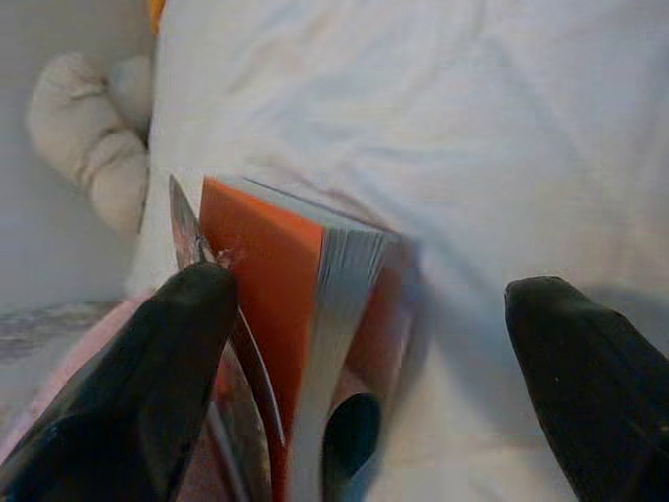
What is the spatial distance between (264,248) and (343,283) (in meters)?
0.03

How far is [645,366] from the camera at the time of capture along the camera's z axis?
0.208 feet

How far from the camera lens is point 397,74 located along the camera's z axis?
5.25 inches

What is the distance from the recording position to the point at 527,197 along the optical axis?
10.6cm

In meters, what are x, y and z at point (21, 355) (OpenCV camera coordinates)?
(-0.643, 0.206, 0.834)

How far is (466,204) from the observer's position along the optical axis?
115mm

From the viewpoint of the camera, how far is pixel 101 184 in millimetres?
861

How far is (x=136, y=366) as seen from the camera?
0.06 meters

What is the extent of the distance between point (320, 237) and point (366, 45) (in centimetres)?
8.4

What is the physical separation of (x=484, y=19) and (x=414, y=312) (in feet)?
0.28

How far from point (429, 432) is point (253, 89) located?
7.87 inches

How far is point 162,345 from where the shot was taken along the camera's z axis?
0.07 metres

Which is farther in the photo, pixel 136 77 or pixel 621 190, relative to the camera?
pixel 136 77

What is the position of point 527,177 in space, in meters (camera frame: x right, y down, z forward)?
(0.047, -0.019, 0.106)

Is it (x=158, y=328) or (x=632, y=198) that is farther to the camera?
(x=632, y=198)

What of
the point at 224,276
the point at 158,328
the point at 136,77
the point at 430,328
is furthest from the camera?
the point at 136,77

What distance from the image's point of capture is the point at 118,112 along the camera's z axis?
3.068ft

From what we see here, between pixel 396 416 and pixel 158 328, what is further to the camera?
pixel 396 416

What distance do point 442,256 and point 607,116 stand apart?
52 millimetres

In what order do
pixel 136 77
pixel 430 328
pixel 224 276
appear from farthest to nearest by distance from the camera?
1. pixel 136 77
2. pixel 430 328
3. pixel 224 276

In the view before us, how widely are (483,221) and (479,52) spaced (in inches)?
1.83

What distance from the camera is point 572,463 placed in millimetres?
74

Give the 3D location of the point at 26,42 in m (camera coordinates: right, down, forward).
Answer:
(-0.645, -0.430, 0.850)
